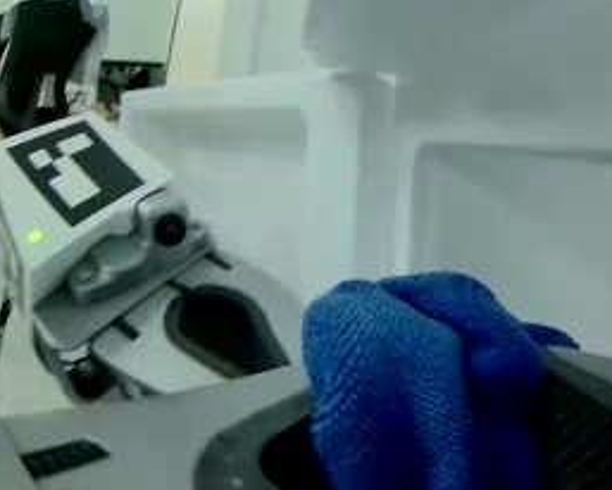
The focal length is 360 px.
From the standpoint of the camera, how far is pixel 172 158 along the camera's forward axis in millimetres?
351

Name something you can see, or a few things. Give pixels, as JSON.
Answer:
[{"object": "office chair", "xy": [51, 41]}]

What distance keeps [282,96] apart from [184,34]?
2.191m

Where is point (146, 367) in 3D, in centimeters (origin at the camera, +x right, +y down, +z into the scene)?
(-6.9, 5.1, 15.9)

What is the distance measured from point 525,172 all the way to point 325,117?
0.302 feet

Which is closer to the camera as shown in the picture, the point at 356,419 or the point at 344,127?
the point at 356,419

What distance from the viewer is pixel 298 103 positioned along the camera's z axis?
0.165 m

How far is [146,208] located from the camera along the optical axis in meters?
0.185

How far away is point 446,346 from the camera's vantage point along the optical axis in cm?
7.9

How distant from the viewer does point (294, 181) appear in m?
0.227

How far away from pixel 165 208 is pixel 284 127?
7.4cm

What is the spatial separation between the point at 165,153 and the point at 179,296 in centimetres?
20.3

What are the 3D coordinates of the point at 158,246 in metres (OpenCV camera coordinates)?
(-0.075, 0.002, 0.193)

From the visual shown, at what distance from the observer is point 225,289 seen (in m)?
0.204

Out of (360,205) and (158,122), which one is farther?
(158,122)

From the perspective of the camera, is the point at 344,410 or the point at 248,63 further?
the point at 248,63

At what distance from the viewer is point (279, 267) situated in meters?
0.261

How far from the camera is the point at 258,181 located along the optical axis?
0.843ft
